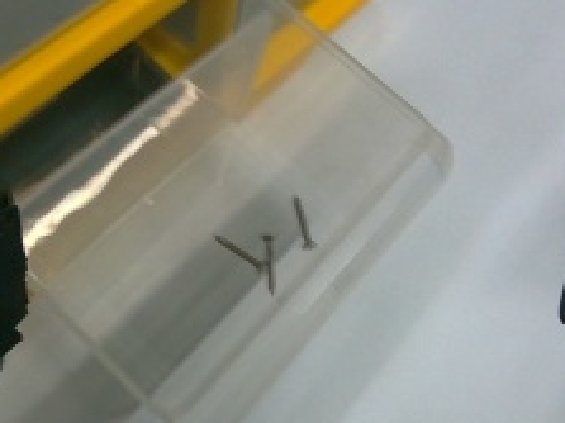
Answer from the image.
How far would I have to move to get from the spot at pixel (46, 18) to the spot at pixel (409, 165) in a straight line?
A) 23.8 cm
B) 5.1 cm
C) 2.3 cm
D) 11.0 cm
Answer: D
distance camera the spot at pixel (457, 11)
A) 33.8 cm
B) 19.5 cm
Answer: A
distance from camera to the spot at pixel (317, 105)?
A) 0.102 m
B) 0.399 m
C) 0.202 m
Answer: C
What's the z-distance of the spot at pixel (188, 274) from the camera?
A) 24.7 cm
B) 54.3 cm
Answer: A
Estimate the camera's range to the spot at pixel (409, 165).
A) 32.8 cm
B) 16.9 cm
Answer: B
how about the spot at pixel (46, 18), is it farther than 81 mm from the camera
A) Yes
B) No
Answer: A
